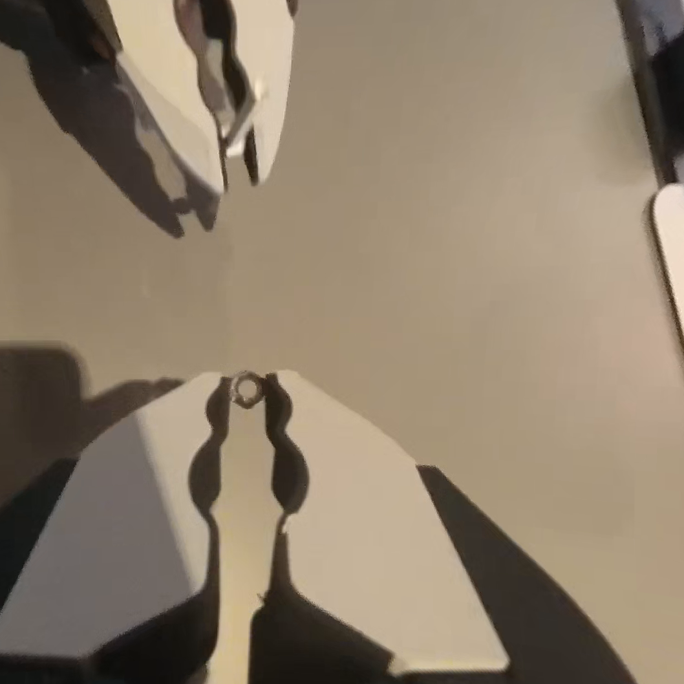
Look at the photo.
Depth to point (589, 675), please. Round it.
6 cm
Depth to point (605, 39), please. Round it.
48 cm
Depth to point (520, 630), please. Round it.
7 cm
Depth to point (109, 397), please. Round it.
23 cm
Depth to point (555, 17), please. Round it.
46 cm
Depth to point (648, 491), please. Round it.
36 cm
